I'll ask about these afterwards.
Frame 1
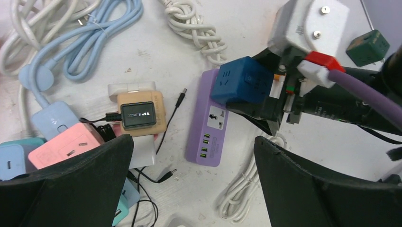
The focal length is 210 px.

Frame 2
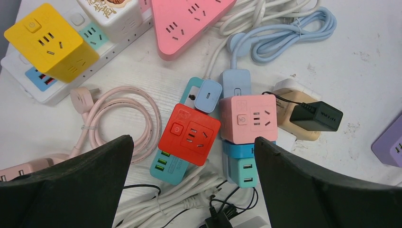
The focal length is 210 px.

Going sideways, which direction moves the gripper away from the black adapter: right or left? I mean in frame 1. right
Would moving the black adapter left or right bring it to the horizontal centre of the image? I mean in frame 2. left
